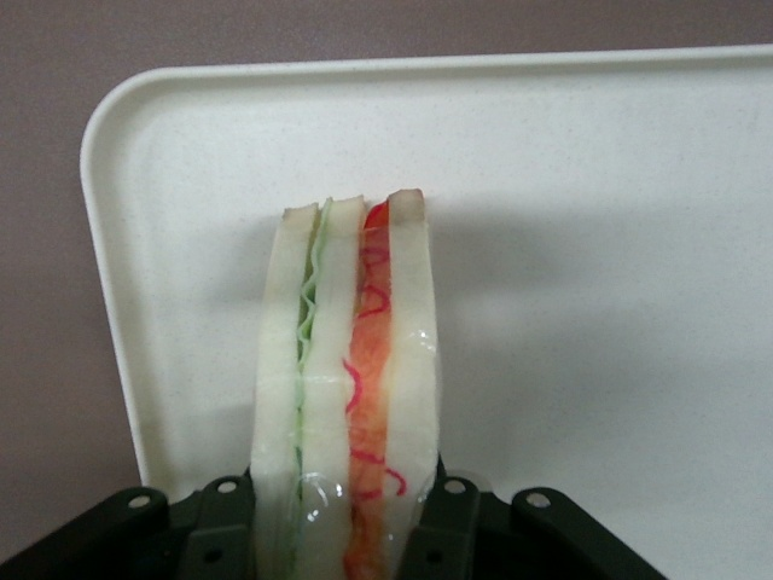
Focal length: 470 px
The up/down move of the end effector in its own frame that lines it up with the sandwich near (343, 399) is 3 centimetres up.
